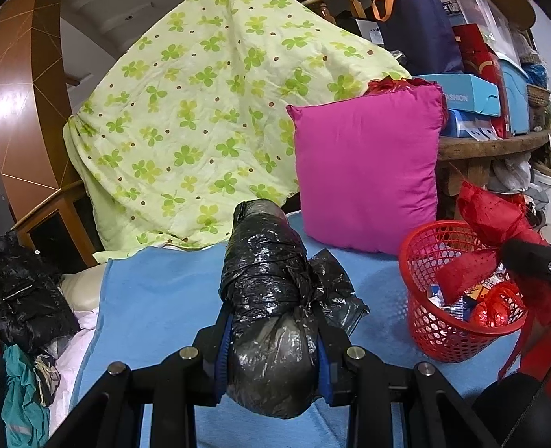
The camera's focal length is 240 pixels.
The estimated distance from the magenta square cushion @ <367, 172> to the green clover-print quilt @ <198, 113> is 851 millimetres.
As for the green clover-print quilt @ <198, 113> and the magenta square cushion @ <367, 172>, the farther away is the green clover-print quilt.
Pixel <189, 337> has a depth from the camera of 445 millimetres.
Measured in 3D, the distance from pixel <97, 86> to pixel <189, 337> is 1253 millimetres.
